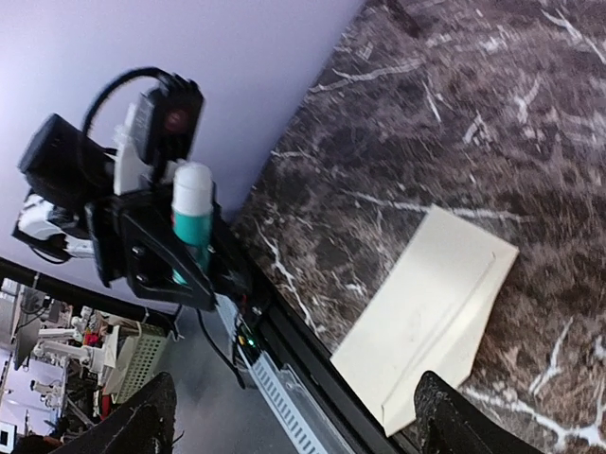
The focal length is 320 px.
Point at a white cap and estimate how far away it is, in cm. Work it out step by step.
Position in the image: (192, 189)
Endpoints: (191, 216), (194, 163)
Size in the image = √((194 - 191)² + (216 - 163)²) = 53 px
True size ≈ 2.9 cm
Distance = focal length · true size / size in the image = 320 · 2.9 / 53 = 17.5 cm
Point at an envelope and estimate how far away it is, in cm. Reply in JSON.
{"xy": [423, 321], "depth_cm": 29.7}
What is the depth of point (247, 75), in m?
0.634
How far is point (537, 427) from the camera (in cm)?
17.6
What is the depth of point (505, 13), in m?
0.326
